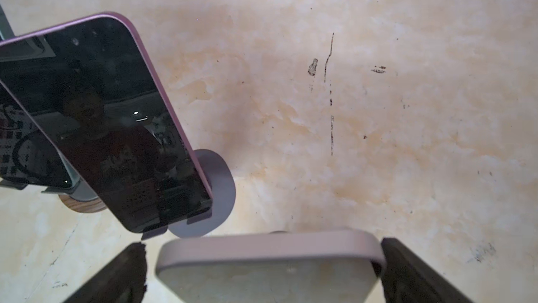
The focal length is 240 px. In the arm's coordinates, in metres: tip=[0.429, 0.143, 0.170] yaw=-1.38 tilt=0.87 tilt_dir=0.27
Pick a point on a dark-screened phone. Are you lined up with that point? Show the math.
Dark-screened phone: pixel (101, 122)
Spot straight below the gripper: (262, 262)
Offset right in the picture: about -0.097 m
Offset up in the picture: about 0.066 m
Picture right, in the arm's axes = (cos(yaw), sin(yaw)) = (cos(-1.38), sin(-1.38)) = (0.190, -0.982)
Picture up, in the arm's axes = (-sin(yaw), cos(yaw)) = (0.982, 0.190)
Move = offset right * picture right + offset up * picture up = -0.097 * (0.190, -0.982) + 0.066 * (0.982, 0.190) = (0.046, 0.108) m
New position = tip + move = (0.429, 0.143) + (0.046, 0.108) = (0.475, 0.251) m
Length of the move = sqrt(0.046^2 + 0.108^2) = 0.117 m
Lined up (within 0.02 m)? 0.117 >= 0.02, so no
